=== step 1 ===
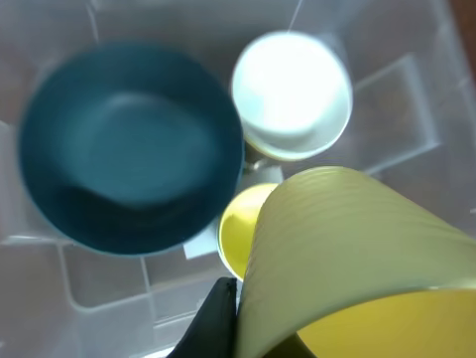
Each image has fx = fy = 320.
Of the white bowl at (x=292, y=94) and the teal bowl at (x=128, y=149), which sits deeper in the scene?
white bowl
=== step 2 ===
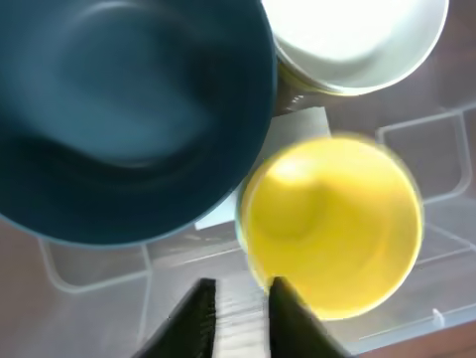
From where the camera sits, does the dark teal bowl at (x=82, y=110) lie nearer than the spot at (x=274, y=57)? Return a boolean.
False
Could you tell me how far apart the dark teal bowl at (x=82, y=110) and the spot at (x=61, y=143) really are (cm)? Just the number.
2.6
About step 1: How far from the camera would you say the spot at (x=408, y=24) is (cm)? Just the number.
30.0
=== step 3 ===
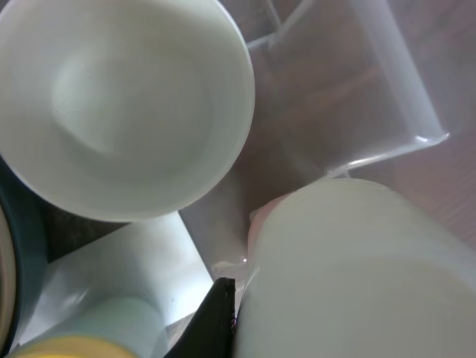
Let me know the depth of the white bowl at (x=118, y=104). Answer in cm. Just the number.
19.3
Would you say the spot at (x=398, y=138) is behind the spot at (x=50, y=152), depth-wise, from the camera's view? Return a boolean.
True
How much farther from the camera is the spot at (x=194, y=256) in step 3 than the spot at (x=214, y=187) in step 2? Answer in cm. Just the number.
3.3
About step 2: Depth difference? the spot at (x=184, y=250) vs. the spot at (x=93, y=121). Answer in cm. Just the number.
4.6
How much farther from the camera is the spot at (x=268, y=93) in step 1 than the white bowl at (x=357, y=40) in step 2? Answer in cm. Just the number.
10.8
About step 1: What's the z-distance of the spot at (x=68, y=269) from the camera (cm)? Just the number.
30.7
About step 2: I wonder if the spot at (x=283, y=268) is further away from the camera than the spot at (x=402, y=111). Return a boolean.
False
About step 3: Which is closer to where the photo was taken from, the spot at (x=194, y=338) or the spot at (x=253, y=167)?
spot at (x=194, y=338)
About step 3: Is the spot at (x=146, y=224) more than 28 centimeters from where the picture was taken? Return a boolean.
False
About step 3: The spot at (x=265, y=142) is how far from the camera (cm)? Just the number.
22.3
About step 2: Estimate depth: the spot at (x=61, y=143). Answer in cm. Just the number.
20.6
